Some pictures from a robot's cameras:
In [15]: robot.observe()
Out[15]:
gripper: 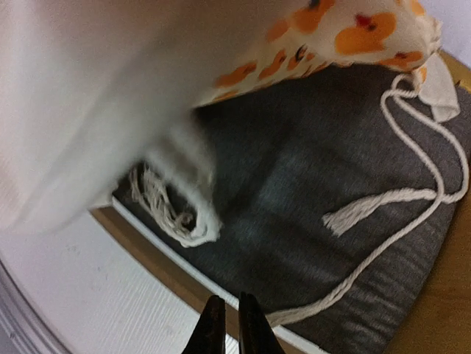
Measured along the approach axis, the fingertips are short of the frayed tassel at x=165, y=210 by 13.0 centimetres.
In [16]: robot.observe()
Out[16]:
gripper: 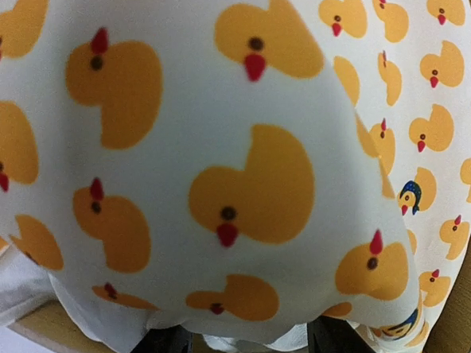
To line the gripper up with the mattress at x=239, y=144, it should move 0.3 centimetres left and 6.8 centimetres up.
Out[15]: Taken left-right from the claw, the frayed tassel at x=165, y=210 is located 6.0 centimetres left.
